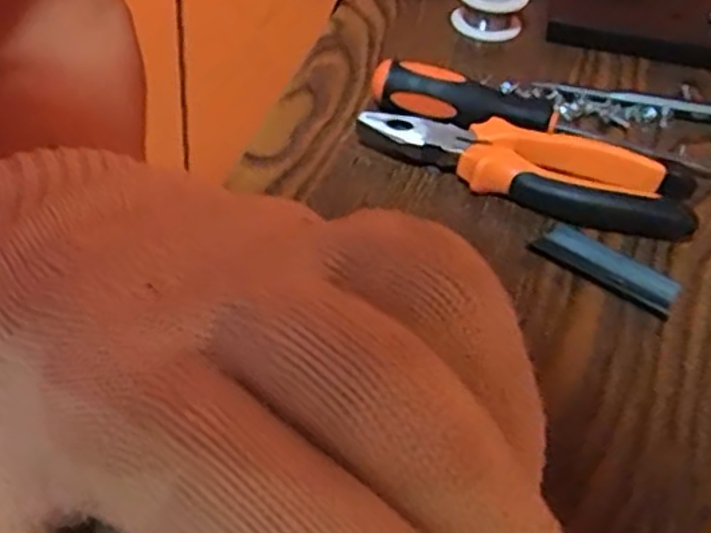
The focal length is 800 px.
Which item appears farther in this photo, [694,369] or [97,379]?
[694,369]

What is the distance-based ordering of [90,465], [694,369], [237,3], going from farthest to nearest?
[237,3], [694,369], [90,465]

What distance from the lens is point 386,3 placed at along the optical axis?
1.697 ft

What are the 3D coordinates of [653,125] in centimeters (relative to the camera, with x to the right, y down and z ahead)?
(15.3, -7.2, 42.7)

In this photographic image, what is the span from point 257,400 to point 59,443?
0.034 metres

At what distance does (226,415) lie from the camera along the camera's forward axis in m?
0.116

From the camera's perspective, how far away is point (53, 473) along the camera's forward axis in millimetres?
127

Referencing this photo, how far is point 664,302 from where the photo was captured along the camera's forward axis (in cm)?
32.5

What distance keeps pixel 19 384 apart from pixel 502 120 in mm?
298

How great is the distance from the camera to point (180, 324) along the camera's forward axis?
0.127 meters

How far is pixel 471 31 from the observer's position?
49.4cm

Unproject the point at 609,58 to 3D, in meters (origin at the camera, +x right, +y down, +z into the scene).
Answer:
(0.146, -0.120, 0.477)

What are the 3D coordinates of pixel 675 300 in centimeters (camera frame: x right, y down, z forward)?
(12.5, 1.4, 32.6)

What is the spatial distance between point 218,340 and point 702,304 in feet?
0.856

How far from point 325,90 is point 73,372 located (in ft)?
1.078

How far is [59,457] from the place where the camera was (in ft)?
0.407

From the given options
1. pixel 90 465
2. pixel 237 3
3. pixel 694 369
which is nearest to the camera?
pixel 90 465

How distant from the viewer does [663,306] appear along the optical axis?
12.81 inches

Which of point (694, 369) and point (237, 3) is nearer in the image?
point (694, 369)

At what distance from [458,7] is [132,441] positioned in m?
0.436

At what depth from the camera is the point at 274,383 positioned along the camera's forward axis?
11.9 centimetres

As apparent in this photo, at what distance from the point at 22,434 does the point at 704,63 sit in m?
0.434
